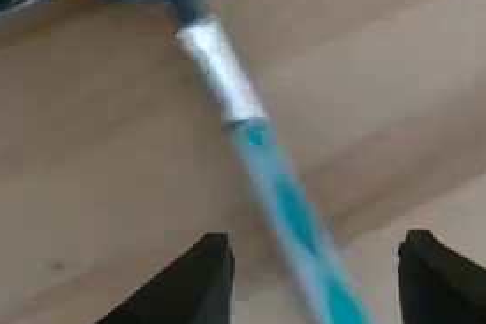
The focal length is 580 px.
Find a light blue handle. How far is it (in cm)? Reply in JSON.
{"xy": [317, 277], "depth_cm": 12.9}
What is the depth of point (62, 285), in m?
0.12
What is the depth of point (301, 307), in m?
0.14
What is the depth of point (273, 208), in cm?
12.5
